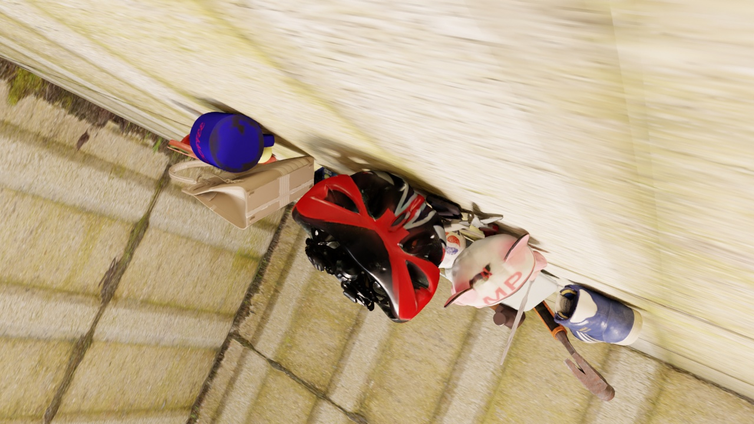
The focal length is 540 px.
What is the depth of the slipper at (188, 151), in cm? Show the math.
Opposite edges: (167, 144), (276, 157)
Real size across the view ~ 20.4 cm
Size in pixels = sqrt((276 - 167)**2 + (157 - 144)**2) = 110 px
Depth = focal length * real size / size in pixels = 540 * 20.4 / 110 = 100.1 cm
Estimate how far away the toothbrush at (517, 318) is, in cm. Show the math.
Opposite edges: (531, 280), (501, 364)
Real size across the view ~ 15.2 cm
Size in pixels = sqrt((531 - 501)**2 + (364 - 280)**2) = 89 px
Depth = focal length * real size / size in pixels = 540 * 15.2 / 89 = 92.2 cm
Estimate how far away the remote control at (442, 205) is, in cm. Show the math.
Opposite edges: (426, 201), (462, 216)
Real size across the view ~ 5.3 cm
Size in pixels = sqrt((462 - 426)**2 + (216 - 201)**2) = 39 px
Depth = focal length * real size / size in pixels = 540 * 5.3 / 39 = 73.4 cm
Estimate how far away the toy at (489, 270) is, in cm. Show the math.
Opposite edges: (444, 305), (529, 246)
Real size across the view ~ 14.3 cm
Size in pixels = sqrt((529 - 444)**2 + (305 - 246)**2) = 103 px
Depth = focal length * real size / size in pixels = 540 * 14.3 / 103 = 75.0 cm
